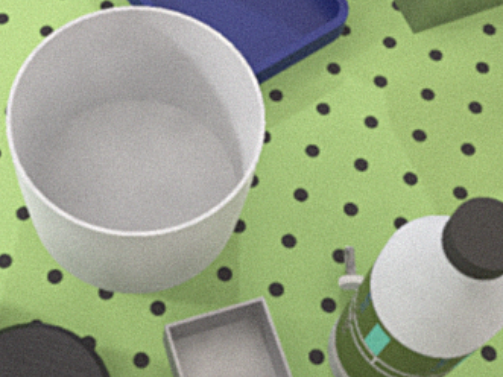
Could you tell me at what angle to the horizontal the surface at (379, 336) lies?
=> approximately 90 degrees
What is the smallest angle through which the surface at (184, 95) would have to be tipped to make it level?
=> approximately 87 degrees
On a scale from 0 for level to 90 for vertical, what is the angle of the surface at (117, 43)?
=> approximately 89 degrees
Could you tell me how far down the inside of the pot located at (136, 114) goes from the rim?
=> approximately 96 mm
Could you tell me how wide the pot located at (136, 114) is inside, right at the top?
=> approximately 126 mm
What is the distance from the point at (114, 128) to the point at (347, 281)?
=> approximately 164 mm
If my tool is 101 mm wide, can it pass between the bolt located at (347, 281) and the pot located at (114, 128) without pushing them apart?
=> no
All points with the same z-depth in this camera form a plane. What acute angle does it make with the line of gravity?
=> approximately 66 degrees
